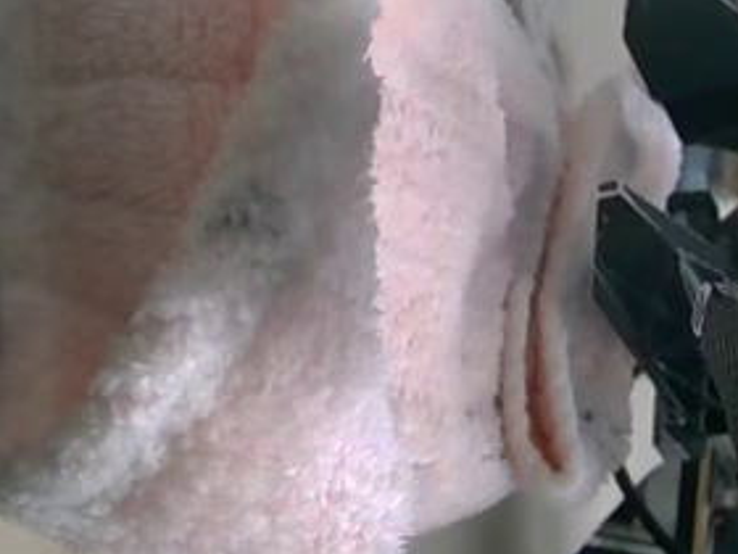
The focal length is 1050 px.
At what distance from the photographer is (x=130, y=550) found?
8.2cm

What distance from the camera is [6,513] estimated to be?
0.080 metres

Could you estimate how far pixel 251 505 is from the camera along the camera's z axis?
3.32 inches

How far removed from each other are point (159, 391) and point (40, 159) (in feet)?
0.086

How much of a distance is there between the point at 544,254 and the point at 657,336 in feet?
0.096

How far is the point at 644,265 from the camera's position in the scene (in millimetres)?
208

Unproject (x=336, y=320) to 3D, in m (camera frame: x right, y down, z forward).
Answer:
(-0.003, 0.003, 0.082)

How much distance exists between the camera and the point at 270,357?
7.9 cm

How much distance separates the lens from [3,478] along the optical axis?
0.261 ft

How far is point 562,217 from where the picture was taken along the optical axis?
23.5cm

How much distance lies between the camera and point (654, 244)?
0.668 ft

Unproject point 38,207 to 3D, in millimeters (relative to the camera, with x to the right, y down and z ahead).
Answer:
(-28, -6, 86)

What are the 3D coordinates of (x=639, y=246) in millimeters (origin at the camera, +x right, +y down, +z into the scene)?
(51, -6, 205)

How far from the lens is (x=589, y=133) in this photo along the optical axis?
9.63 inches
